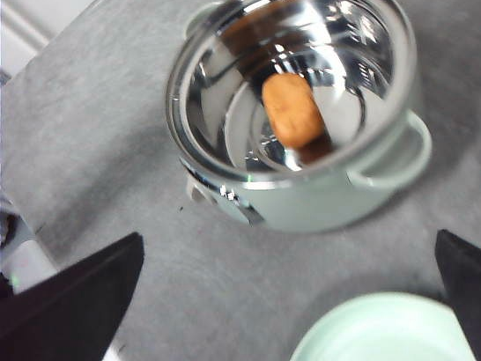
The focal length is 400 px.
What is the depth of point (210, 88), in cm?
43.0
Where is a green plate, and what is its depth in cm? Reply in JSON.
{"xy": [390, 326], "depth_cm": 35.0}
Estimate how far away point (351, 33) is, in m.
0.41
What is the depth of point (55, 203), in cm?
55.0
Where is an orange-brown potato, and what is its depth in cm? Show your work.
Pixel: (292, 112)
Edges: (268, 118), (314, 100)
Apparent size = sqrt((314 - 268)**2 + (118 - 100)**2) = 49 px
Physical size ~ 4.7 cm
Distance from the camera = focal length * physical size / apparent size = 400 * 4.7 / 49 = 38.4 cm
